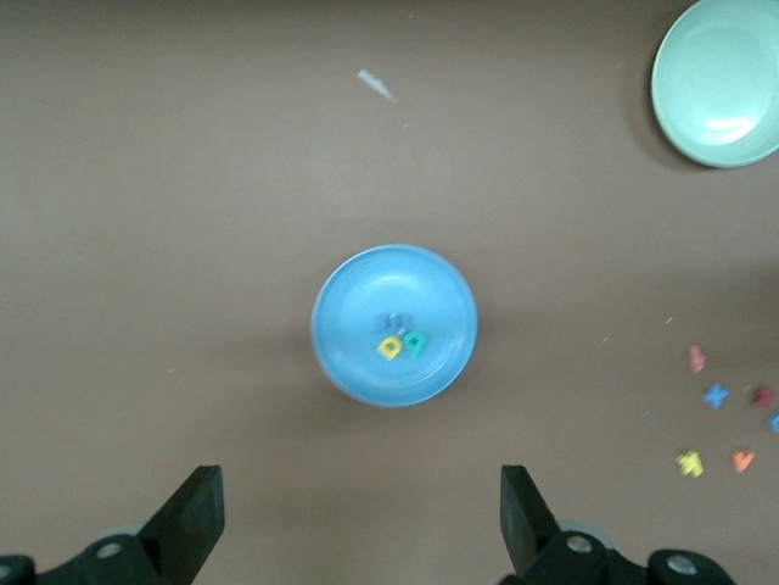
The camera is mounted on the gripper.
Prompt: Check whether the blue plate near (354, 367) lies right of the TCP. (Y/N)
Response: N

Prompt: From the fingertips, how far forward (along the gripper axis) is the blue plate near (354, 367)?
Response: 41.7 centimetres

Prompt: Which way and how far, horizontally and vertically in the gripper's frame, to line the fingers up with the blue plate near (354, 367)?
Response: left by 3.8 centimetres / down by 6.1 centimetres

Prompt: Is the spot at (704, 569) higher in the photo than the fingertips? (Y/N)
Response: N

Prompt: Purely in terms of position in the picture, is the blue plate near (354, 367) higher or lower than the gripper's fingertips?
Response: higher

